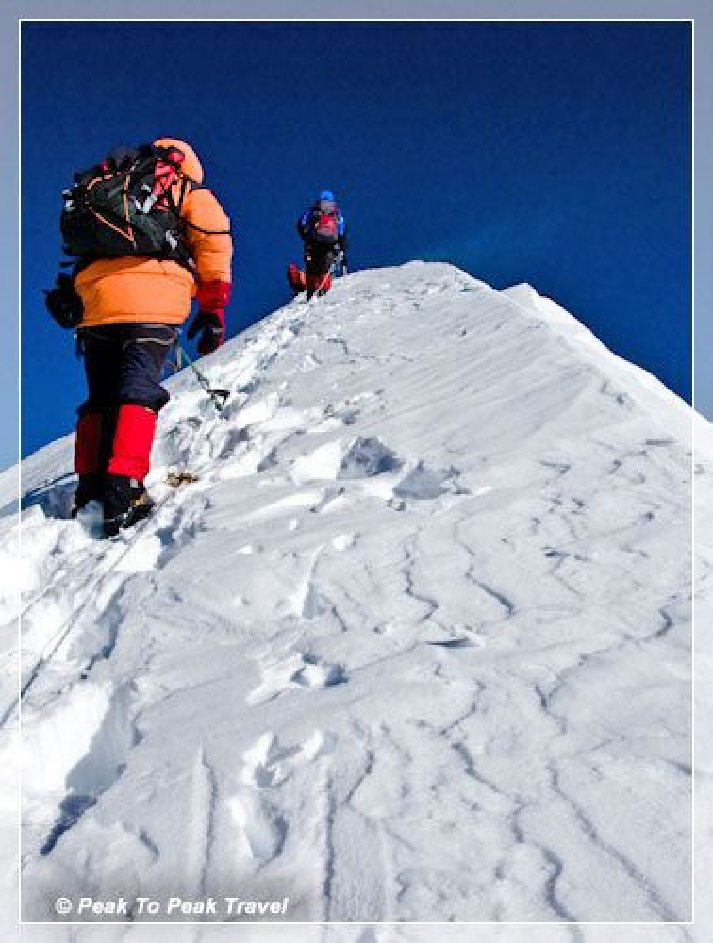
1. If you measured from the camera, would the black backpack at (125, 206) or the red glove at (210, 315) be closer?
The black backpack.
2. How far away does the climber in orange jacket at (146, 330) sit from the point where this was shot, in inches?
Somewhere near 124.7 in.
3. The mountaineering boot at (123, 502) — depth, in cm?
Looks like 299.5 cm.
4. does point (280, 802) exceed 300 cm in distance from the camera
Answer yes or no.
no
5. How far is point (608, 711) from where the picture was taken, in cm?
Maybe 172.3 cm.
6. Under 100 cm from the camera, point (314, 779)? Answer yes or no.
no
